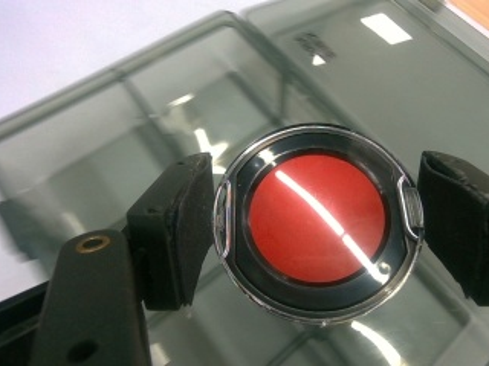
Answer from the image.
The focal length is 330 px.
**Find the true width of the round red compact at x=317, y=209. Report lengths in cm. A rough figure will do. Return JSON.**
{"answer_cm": 5}

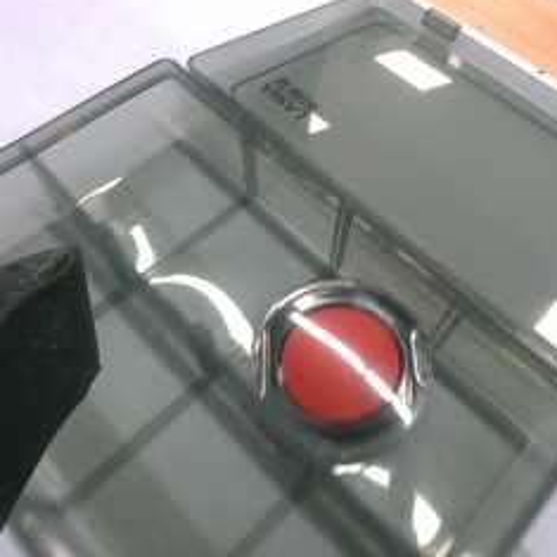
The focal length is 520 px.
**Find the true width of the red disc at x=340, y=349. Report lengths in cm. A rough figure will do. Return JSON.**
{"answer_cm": 4}

